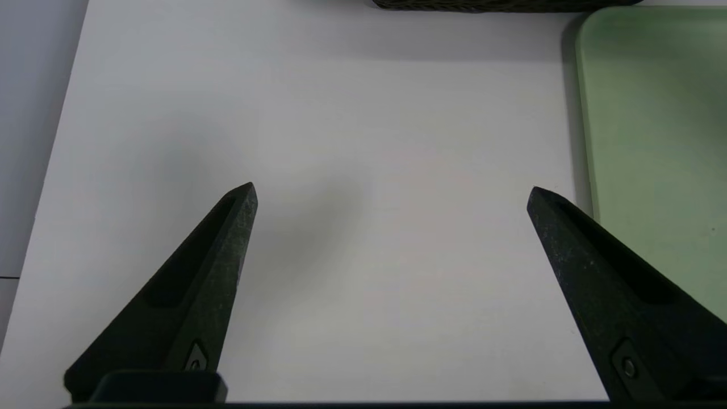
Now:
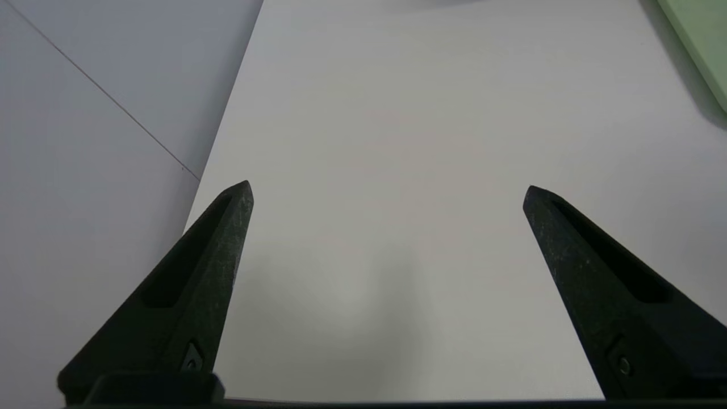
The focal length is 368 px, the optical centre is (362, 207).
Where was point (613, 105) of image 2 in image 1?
[501, 261]
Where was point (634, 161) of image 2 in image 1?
[505, 341]
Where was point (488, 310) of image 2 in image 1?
out of view
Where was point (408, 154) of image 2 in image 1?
[278, 293]
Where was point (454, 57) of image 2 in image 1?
[347, 146]
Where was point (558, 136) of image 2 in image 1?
[440, 295]
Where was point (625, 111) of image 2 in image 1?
[511, 272]
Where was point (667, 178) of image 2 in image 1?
[528, 367]
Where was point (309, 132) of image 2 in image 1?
[159, 236]
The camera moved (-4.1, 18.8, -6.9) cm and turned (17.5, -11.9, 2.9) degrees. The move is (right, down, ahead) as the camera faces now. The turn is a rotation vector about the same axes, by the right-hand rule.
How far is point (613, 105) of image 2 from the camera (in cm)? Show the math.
In image 1: (501, 261)
Lens distortion: small
With the camera's turn undone = (501, 261) rotated by (-17.5, 11.9, -2.9) degrees = (625, 389)
Shift in y = 389 - 105 = 284 px
Pixels from centre = 389 - 207 = 182 px
Depth = (focal length · move down - pixels from centre · move ahead) / shift = (368 · 18.8 - 182 · (-6.9)) / 284 = (6918.4 - (-1255.8)) / 284 = 8174.2 / 284 = 28.8 cm
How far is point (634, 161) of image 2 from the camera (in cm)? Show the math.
In image 1: (505, 341)
Lens distortion: small
With the camera's turn undone = (505, 341) rotated by (-17.5, 11.9, -2.9) degrees = (656, 507)
Shift in y = 507 - 161 = 346 px
Pixels from centre = 507 - 207 = 300 px
Depth = (focal length · move down - pixels from centre · move ahead) / shift = (368 · 18.8 - 300 · (-6.9)) / 346 = (6918.4 - (-2070)) / 346 = 8988.4 / 346 = 26.0 cm
